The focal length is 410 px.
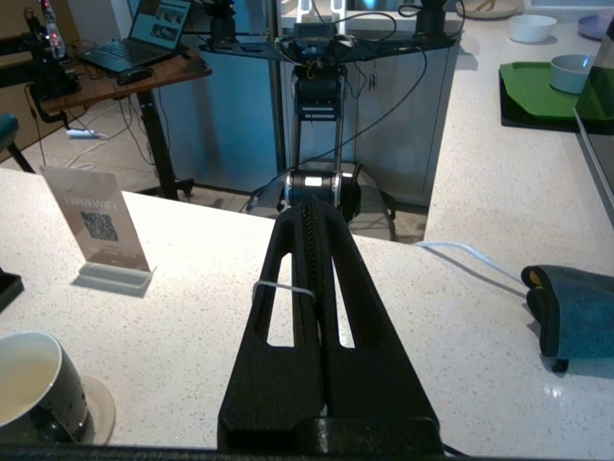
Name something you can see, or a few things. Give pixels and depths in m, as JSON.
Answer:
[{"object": "black cup", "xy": [14, 391], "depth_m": 0.348}]

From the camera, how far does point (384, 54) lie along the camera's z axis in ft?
3.970

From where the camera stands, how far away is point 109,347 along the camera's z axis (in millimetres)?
443

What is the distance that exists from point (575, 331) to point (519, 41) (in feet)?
3.331

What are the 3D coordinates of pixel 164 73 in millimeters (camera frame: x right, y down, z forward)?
(-437, -479, 1231)

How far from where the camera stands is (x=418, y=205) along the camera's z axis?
1.745 m

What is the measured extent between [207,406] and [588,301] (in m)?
0.379

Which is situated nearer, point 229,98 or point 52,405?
point 52,405

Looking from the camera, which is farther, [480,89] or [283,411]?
[480,89]

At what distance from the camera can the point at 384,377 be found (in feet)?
0.255

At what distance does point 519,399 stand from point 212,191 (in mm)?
1752

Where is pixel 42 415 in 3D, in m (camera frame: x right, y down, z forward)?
(-0.204, 0.143, 0.302)

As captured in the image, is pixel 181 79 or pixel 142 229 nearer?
pixel 142 229

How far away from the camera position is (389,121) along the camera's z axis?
155.3cm

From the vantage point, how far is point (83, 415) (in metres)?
0.357

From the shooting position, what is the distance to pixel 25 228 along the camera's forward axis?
24.03 inches

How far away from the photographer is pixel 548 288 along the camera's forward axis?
42.1 cm

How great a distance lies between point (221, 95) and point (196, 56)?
0.336 meters
